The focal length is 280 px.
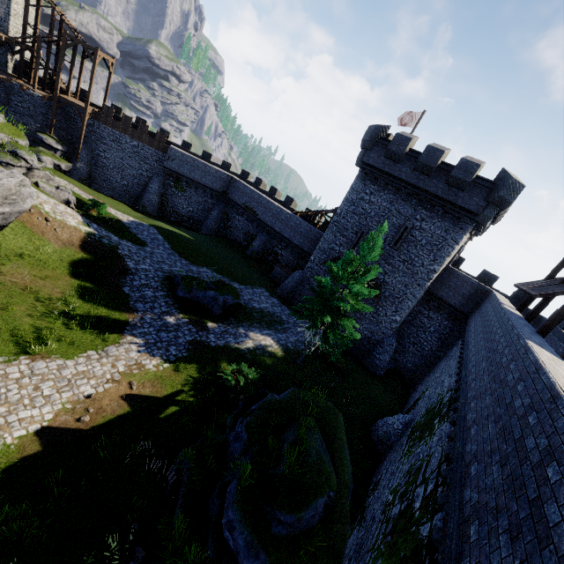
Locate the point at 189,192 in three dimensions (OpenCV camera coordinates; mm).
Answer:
(-12260, -11795, 37188)

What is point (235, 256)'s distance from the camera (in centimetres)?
3183

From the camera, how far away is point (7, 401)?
9.89 m

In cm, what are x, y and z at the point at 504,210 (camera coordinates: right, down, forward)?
(1600, -517, 2028)

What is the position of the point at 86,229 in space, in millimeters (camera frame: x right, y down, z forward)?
(-12827, -3446, 18531)

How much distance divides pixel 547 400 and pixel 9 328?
58.5ft

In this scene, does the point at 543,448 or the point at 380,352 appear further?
the point at 380,352

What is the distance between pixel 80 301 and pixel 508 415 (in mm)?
18328

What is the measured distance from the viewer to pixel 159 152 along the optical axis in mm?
34781

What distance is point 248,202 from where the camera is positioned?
35.1m

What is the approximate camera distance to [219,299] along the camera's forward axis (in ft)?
64.3

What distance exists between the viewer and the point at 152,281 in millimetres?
19469

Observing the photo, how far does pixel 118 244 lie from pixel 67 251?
3.53 meters

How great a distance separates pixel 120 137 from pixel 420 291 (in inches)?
1456

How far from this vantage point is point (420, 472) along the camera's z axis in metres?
9.41

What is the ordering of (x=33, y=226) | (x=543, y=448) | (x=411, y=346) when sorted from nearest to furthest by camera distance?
(x=543, y=448), (x=33, y=226), (x=411, y=346)

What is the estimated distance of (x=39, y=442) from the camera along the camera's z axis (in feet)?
31.0

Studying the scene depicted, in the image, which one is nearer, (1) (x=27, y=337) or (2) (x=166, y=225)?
(1) (x=27, y=337)

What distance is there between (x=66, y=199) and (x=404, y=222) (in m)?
25.6

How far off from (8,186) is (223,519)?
1435cm

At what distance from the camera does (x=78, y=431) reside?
1029cm

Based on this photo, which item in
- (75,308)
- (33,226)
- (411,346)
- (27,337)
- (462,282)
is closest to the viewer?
(27,337)

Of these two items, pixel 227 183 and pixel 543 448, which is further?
pixel 227 183
